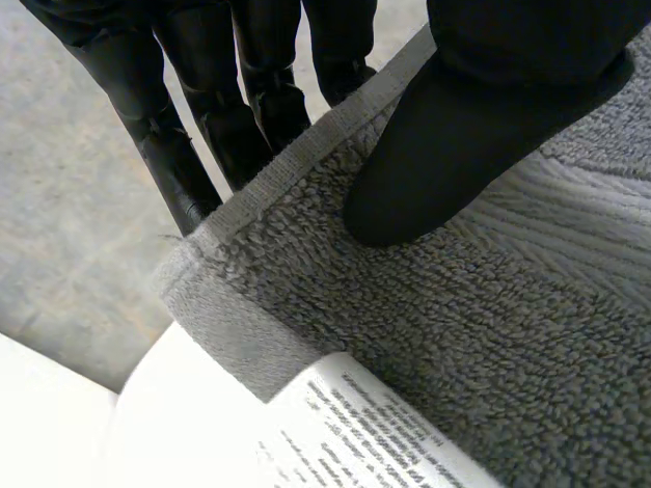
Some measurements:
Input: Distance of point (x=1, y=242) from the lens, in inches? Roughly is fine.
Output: About 18 inches.
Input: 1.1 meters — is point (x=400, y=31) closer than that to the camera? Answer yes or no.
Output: Yes.
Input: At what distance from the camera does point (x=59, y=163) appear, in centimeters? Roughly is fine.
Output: About 47 centimeters.
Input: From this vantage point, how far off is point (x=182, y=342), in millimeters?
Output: About 478 millimeters.
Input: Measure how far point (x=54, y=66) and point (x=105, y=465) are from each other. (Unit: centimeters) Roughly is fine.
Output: About 43 centimeters.
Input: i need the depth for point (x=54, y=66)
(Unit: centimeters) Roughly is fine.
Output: About 45 centimeters.
